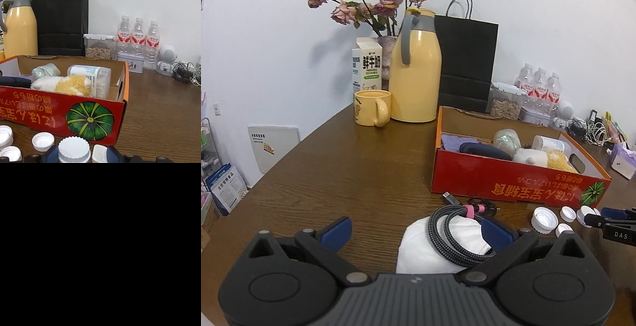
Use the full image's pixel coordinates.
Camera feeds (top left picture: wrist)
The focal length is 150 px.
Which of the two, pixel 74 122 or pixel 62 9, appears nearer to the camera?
pixel 74 122

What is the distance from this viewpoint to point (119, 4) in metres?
0.60

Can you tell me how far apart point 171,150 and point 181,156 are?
19 millimetres

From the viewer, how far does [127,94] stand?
6.87 inches

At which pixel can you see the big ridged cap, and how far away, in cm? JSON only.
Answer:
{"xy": [74, 155], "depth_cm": 14.4}

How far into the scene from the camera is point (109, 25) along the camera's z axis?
0.64 meters

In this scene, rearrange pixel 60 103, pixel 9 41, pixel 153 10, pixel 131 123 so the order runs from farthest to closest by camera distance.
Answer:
pixel 153 10
pixel 9 41
pixel 131 123
pixel 60 103

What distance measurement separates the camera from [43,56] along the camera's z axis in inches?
15.55

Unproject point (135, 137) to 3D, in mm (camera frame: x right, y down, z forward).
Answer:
(55, 81, 206)

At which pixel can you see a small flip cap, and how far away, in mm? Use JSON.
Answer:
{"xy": [100, 156], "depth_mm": 153}

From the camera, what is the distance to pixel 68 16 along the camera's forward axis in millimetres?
542

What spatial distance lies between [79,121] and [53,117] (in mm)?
36

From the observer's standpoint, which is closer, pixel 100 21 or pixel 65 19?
pixel 65 19

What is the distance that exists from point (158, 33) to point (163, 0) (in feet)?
0.58

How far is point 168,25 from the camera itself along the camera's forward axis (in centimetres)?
59.7

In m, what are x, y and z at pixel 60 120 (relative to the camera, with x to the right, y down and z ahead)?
(-0.051, 0.048, 0.176)

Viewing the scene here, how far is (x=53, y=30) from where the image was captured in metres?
0.57

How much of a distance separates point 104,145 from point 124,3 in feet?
2.04

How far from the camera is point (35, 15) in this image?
0.56 meters
